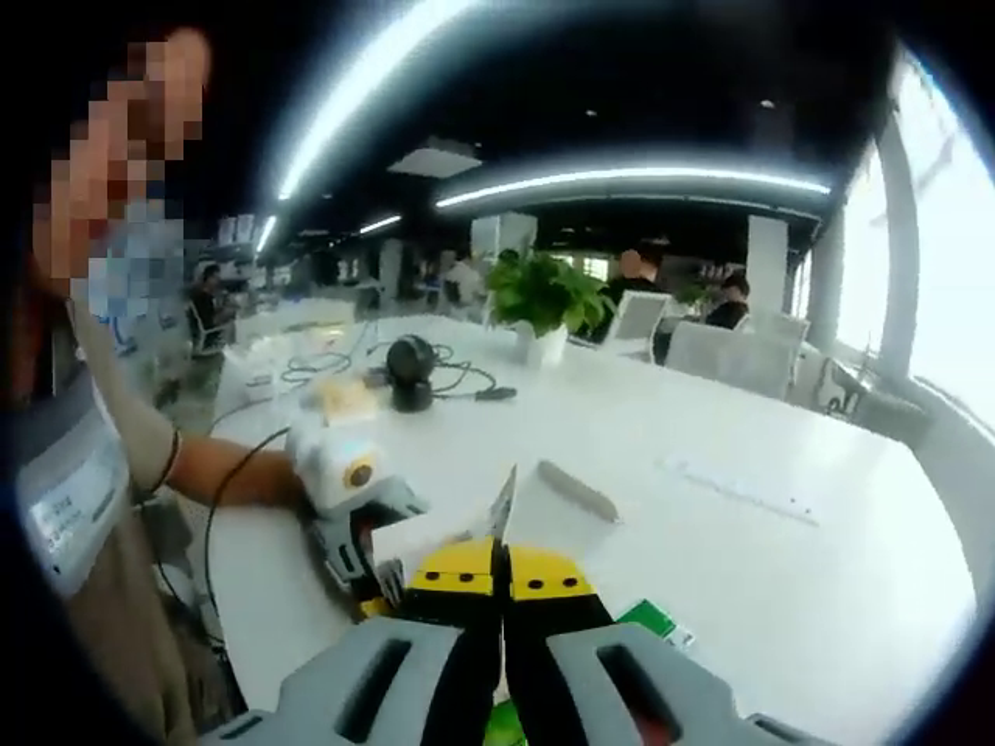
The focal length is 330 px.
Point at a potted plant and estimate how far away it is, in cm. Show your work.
Pixel: (540, 296)
Opposite edges: (505, 260), (571, 331)
Size in the image = sqrt((571 - 505)^2 + (331 - 260)^2) = 97 px
True size: about 26.0 cm
Depth = focal length * true size / size in the image = 330 * 26.0 / 97 = 88.5 cm
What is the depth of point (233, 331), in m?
1.93
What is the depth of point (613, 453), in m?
0.50
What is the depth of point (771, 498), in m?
0.35
